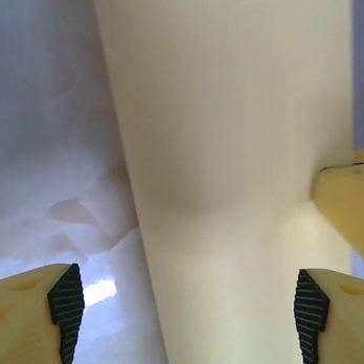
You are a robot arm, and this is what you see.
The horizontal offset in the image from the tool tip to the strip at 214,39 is 7 mm right.
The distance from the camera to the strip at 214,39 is 120 mm.
